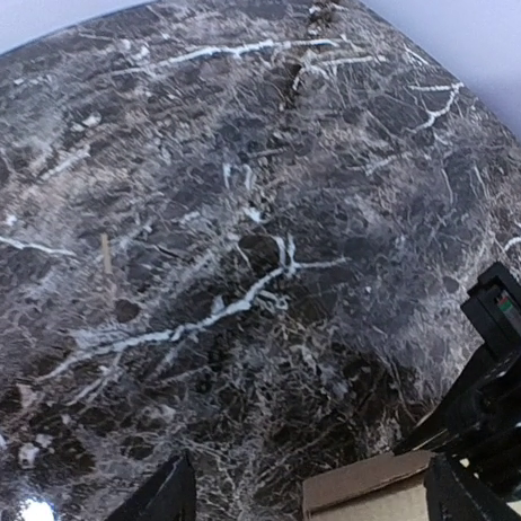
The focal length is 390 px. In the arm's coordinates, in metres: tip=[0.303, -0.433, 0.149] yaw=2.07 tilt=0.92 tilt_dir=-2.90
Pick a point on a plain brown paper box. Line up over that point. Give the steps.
Plain brown paper box: pixel (367, 501)
Where the gripper would land: (242, 462)
Gap right in the image ≈ 0.032 m
Gap up in the image ≈ -0.013 m
Image right, in the arm's axes = (cos(yaw), sin(yaw)) = (cos(2.07), sin(2.07)) = (-0.479, 0.878)
Image up, in the arm's axes = (-sin(yaw), cos(yaw)) = (-0.878, -0.479)
Move = gap right × image right + gap up × image up = 0.032 × (-0.479, 0.878) + (-0.013) × (-0.878, -0.479) = (-0.004, 0.034) m
New position = tip + move = (0.303, -0.433) + (-0.004, 0.034) = (0.299, -0.399) m
Length of the move = √((-0.004)² + 0.034²) = 0.034 m
Already lined up (within 0.02 m)? 0.034 ≥ 0.02, so no
